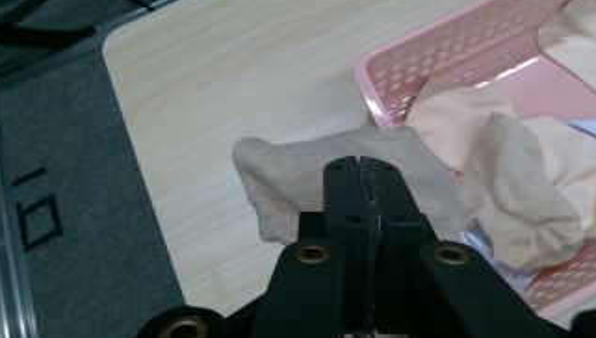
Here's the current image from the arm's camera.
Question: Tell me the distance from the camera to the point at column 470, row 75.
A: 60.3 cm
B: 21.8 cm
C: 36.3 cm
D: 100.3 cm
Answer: C

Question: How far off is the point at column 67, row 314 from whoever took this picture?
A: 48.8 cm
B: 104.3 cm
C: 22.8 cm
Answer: B

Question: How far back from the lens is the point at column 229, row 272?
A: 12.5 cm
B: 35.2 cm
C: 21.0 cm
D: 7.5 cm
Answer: B

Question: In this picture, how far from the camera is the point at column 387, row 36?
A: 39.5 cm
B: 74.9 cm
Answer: A

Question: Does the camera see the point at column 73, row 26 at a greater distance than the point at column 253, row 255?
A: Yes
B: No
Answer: A

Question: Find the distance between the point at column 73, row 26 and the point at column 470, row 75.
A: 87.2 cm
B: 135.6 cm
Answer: B

